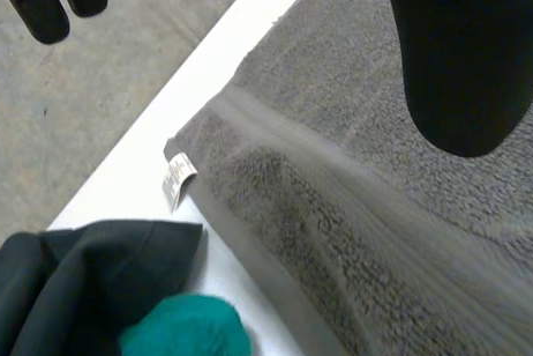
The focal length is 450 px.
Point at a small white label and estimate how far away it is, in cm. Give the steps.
Pixel: (177, 178)
Endpoints: (166, 197), (188, 157)
Size in the image = √((188 − 166)² + (197 − 157)²) = 46 px
True size ≈ 4.2 cm
Distance = focal length × true size ÷ size in the image = 450 × 4.2 ÷ 46 = 41.1 cm
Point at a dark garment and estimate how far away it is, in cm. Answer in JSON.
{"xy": [58, 295], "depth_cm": 21.4}
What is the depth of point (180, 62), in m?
0.65
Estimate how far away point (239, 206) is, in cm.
31.8
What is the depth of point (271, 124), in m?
0.36
